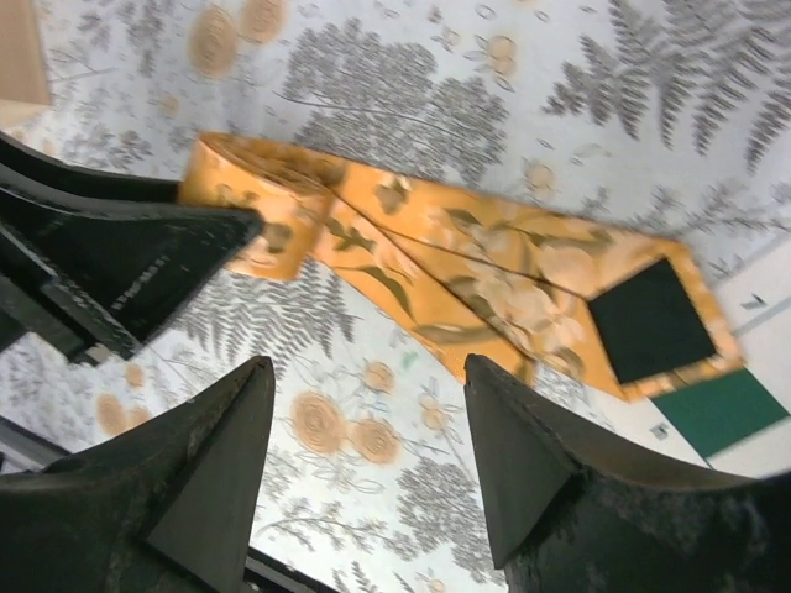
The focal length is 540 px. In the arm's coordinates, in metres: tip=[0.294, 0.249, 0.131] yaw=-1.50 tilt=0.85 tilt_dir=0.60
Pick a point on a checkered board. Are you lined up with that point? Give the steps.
Checkered board: pixel (760, 420)
Going straight down, the gripper lands at: (498, 302)
Error right in the image ≈ 0.106 m
Error up in the image ≈ -0.041 m
Image right, in the arm's axes = (cos(yaw), sin(yaw)) = (cos(-1.50), sin(-1.50)) = (0.071, -0.997)
Image up, in the arm's axes = (-sin(yaw), cos(yaw)) = (0.997, 0.071)
Move = error right × image right + error up × image up = 0.106 × (0.071, -0.997) + (-0.041) × (0.997, 0.071) = (-0.033, -0.109) m
Target = tip + move = (0.294, 0.249) + (-0.033, -0.109) = (0.261, 0.140) m
Distance to move = √((-0.033)² + (-0.109)²) = 0.114 m
Lined up (within 0.02 m)? 0.114 ≥ 0.02, so no
